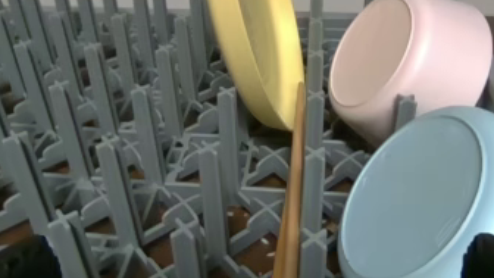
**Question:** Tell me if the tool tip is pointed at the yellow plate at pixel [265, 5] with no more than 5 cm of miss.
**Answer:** Yes

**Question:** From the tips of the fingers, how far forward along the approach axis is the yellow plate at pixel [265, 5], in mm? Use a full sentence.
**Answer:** Projected onto the approach axis, the distance from the fingertips to the yellow plate at pixel [265, 5] comes to 318 mm.

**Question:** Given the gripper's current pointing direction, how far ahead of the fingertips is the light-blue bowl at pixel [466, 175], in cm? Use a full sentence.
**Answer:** The approach depth from the fingertips to the light-blue bowl at pixel [466, 175] is about 8.0 cm.

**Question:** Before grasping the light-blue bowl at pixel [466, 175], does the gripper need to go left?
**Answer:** No

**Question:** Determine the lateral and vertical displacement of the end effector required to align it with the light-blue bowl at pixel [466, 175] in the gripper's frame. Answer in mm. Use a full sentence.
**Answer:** The alignment correction needed for the light-blue bowl at pixel [466, 175] in gripper coordinates is 82 mm to the right and 37 mm down.

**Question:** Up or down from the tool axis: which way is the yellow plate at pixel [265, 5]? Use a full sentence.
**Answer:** In the tool frame, pointing straight at the yellow plate at pixel [265, 5] requires the gripper to move down.

